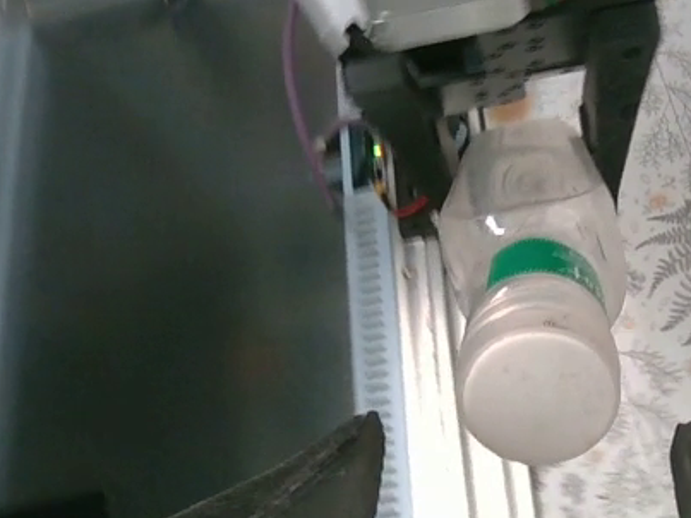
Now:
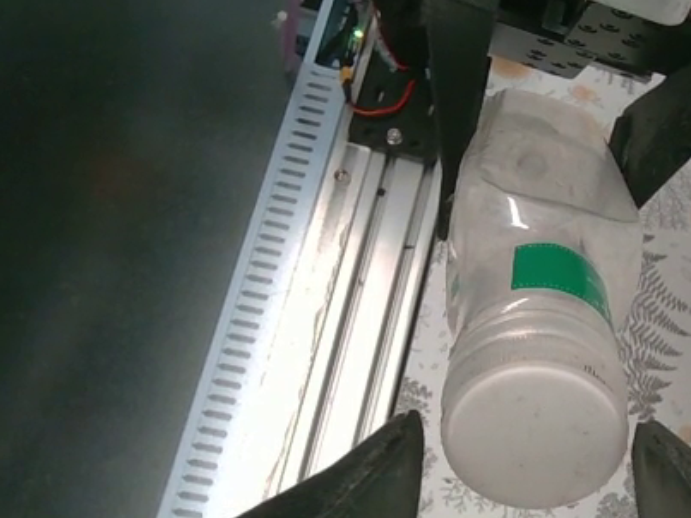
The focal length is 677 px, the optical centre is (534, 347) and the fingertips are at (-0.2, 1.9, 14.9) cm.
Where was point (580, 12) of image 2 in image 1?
[478, 48]
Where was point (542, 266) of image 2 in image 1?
[512, 261]
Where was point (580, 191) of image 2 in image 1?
[540, 186]
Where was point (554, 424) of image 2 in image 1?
[543, 379]
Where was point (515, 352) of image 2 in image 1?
[489, 334]
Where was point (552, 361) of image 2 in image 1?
[519, 329]
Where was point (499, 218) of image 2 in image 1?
[477, 241]
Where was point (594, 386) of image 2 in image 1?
[562, 336]
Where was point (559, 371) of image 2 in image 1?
[527, 334]
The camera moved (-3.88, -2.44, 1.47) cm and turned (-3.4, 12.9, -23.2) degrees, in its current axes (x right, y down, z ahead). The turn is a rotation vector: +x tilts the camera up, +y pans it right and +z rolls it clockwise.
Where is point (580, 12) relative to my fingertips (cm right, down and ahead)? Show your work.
Match in image 1: (478, 48)
Lens distortion: small
Without the rotation = (478, 48) rotated by (3.4, -12.9, 23.2) degrees = (460, -38)
Shift in x = 460 - 580 = -120 px
Pixels from centre = 460 - 534 = -74 px
Depth = (focal length · move right - pixels from centre · move ahead) / shift = (677 · (-3.88) - (-74) · 1.47) / (-120) = (-2626.76 - (-108.78)) / (-120) = -2517.98 / (-120) = 21.0 cm
Right of the camera = (x - centre x) · depth / focal length = (580 - 534) · 21.0 / 677 = 1.4 cm
Down from the camera = (y - centre y) · depth / focal length = (12 - 347) · 21.0 / 677 = -10.4 cm
Offset = (right, down, depth) - fingertips = (1.4, -10.4, 21.0) - (-0.2, 1.9, 14.9) = (1.6, -12.3, 6.1) cm
Would the fingertips close on that exact spot? no
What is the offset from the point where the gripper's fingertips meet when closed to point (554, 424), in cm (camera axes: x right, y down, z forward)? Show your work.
Match in image 1: (543, 379)
Lens distortion: small
Without the rotation = (543, 379) rotated by (3.4, -12.9, 23.2) degrees = (387, 310)
Shift in x = 387 - 554 = -167 px
Pixels from centre = 387 - 534 = -147 px
Depth = (focal length · move right - pixels from centre · move ahead) / shift = (677 · (-3.88) - (-147) · 1.47) / (-167) = (-2626.76 - (-216.09)) / (-167) = -2410.67 / (-167) = 14.4 cm
Right of the camera = (x - centre x) · depth / focal length = (554 - 534) · 14.4 / 677 = 0.4 cm
Down from the camera = (y - centre y) · depth / focal length = (424 - 347) · 14.4 / 677 = 1.6 cm
Offset = (right, down, depth) - fingertips = (0.4, 1.6, 14.4) - (-0.2, 1.9, 14.9) = (0.6, -0.3, -0.5) cm
Would the fingertips close on that exact spot? yes
